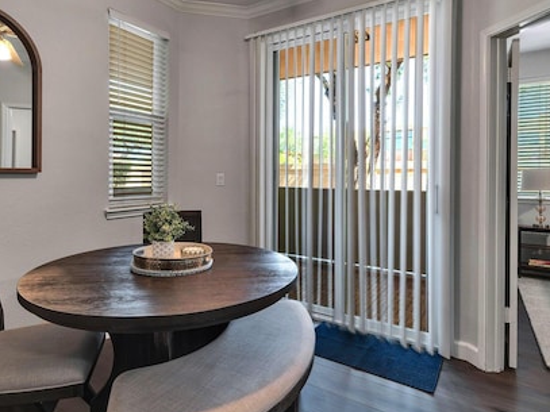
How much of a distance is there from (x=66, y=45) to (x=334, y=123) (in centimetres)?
194

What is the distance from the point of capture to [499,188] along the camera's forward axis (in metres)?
2.20

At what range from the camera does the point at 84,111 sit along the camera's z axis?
90.7 inches

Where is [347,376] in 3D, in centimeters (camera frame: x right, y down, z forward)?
(42, 100, 222)

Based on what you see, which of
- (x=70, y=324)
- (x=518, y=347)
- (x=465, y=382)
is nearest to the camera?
(x=70, y=324)

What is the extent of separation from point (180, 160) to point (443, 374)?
2.45 meters

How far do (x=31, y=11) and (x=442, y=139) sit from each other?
2.66 meters

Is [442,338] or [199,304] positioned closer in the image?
[199,304]

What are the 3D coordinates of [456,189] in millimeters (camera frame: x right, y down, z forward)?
(1178, -118, 2392)

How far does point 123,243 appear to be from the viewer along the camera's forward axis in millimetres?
2679

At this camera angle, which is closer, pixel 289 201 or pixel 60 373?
pixel 60 373

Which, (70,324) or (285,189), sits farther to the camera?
(285,189)

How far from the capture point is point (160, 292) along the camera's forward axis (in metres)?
1.29

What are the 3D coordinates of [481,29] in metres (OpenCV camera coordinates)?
(1.26, -1.09, 2.16)

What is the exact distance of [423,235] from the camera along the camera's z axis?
2.65 metres

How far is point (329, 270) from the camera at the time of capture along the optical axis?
289 cm

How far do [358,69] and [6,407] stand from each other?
2693 mm

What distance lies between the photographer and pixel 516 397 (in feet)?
6.73

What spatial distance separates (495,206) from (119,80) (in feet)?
8.76

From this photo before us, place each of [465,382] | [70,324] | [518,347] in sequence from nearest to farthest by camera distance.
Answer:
1. [70,324]
2. [465,382]
3. [518,347]

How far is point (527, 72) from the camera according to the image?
14.5 ft

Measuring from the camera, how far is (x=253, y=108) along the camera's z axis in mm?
3077

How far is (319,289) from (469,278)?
108cm
